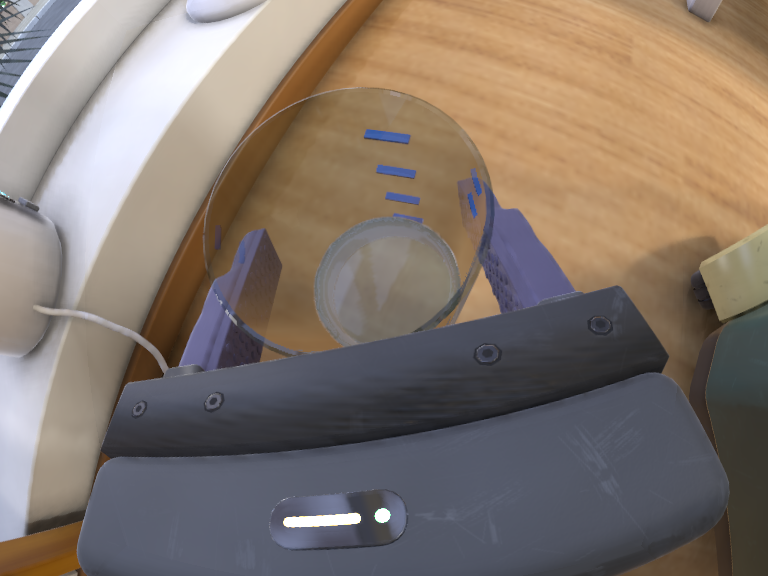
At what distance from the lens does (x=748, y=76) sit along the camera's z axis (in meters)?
0.36

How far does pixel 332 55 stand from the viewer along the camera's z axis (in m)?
0.44

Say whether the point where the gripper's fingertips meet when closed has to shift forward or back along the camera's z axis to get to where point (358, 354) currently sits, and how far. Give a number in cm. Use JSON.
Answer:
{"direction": "back", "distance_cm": 8.4}

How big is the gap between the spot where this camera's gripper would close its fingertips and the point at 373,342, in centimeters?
9.0

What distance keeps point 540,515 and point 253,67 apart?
1.417 ft

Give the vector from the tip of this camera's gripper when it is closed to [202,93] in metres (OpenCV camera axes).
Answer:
(-0.164, -0.158, 0.149)

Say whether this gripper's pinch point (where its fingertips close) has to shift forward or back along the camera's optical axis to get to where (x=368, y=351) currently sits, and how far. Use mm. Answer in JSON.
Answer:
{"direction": "back", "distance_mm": 84}

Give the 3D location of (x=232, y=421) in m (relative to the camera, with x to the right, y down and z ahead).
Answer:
(-0.027, 0.023, 0.061)

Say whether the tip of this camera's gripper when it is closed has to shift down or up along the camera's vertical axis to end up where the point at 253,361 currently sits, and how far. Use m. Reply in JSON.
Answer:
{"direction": "down", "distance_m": 0.049}

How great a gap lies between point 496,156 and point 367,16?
0.998 feet

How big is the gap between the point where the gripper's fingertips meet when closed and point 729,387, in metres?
0.29

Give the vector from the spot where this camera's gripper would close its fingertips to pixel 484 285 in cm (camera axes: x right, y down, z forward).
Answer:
(10.5, 2.3, 21.0)

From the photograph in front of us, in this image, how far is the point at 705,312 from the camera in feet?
1.03

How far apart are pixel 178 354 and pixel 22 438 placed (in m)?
0.21

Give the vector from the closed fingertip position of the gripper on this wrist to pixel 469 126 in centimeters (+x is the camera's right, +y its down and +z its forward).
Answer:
(10.6, -15.9, 25.2)

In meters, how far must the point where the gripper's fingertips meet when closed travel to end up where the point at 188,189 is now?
0.28

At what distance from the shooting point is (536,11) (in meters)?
0.44

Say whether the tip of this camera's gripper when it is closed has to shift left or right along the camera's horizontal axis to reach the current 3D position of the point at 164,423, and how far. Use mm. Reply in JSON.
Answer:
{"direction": "left", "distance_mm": 35}

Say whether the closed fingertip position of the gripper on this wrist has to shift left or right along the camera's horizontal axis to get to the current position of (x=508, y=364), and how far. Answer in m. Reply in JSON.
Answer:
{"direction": "right", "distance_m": 0.028}

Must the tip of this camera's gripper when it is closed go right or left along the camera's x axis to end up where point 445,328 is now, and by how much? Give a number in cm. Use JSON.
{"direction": "right", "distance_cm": 1.9}
